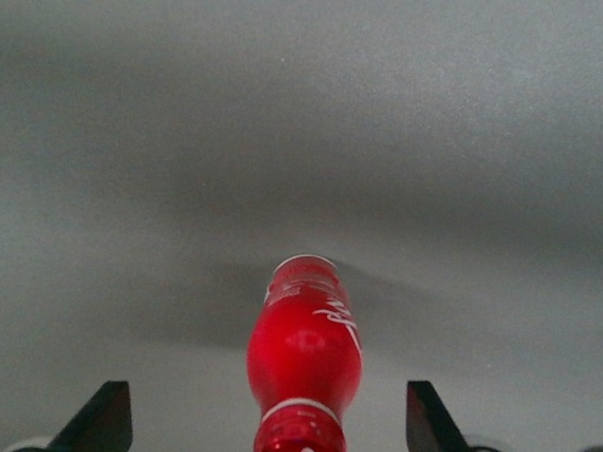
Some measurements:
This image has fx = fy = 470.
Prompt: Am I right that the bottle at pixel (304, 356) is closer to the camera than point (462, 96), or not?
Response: yes

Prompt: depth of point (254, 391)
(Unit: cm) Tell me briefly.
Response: Approximately 17.6 centimeters.

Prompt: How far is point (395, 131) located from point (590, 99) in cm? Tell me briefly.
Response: About 11.9 centimeters, straight-line.

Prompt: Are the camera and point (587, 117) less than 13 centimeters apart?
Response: no

